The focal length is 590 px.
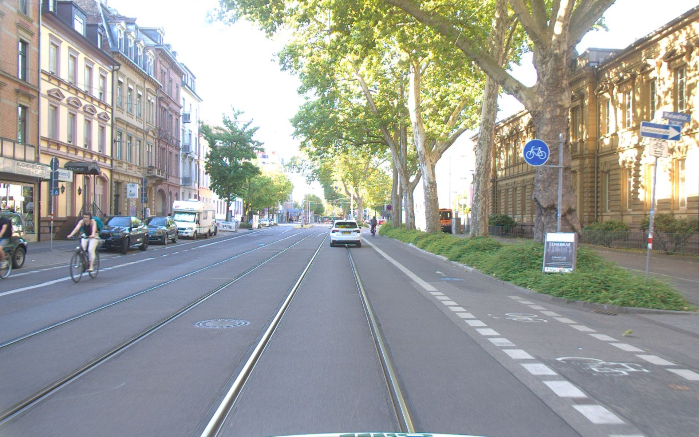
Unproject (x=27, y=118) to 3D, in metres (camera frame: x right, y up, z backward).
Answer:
(-17.52, 4.91, -31.48)

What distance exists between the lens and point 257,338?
7.67m

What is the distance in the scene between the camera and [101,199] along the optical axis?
42317mm

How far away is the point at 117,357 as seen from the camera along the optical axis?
21.3 ft

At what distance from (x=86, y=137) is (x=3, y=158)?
13017mm

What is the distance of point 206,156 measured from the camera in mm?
66628

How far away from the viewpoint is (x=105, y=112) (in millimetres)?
42216

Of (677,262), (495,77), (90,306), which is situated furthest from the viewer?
(677,262)

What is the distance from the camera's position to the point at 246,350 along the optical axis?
6.94 metres

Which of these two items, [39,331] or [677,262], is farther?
[677,262]

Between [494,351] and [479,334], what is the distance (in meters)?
0.94

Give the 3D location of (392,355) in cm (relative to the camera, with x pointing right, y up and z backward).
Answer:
(43, -154, -675)

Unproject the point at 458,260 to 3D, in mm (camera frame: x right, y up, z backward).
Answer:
(3767, -1607, -21487)

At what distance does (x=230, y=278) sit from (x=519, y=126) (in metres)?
40.7

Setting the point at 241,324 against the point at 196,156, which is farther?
the point at 196,156

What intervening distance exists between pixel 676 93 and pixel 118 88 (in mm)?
37538

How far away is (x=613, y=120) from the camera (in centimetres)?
3434

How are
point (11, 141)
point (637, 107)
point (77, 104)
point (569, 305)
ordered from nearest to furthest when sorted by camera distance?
point (569, 305)
point (11, 141)
point (637, 107)
point (77, 104)

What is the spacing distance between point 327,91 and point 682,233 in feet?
113

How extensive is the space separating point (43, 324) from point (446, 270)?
1253cm

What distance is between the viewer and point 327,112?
54.8 meters

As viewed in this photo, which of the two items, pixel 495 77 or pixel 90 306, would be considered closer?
pixel 90 306

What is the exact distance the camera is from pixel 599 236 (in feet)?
98.3
